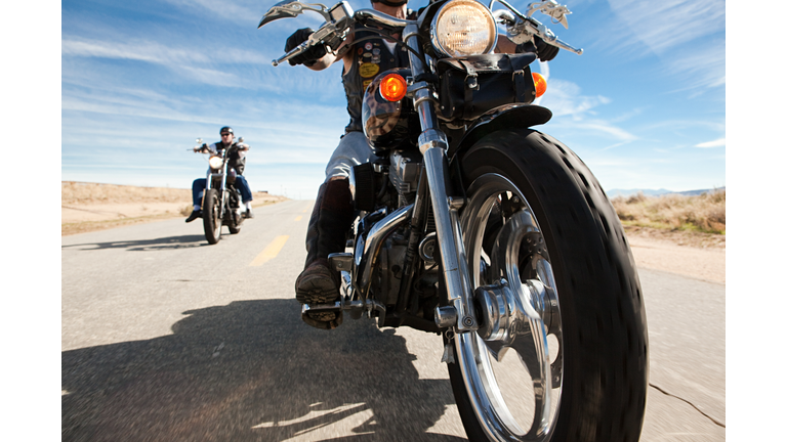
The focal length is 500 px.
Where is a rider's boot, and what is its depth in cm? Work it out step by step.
Position in the image: (319, 250)
Opposite edges: (315, 326), (336, 179)
Apparent size = sqrt((336 - 315)^2 + (326 - 179)^2) = 148 px
Physical size: about 51.6 cm
Depth = focal length * physical size / apparent size = 500 * 51.6 / 148 = 174.3 cm
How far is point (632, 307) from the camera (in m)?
0.81
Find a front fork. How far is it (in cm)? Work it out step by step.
Position in the image: (440, 196)
Opposite edges: (412, 25), (464, 332)
Apparent size = sqrt((464 - 412)^2 + (332 - 25)^2) = 311 px
Physical size: about 68.6 cm
Depth = focal length * physical size / apparent size = 500 * 68.6 / 311 = 110.3 cm
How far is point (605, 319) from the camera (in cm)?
80.3
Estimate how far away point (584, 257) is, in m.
0.83
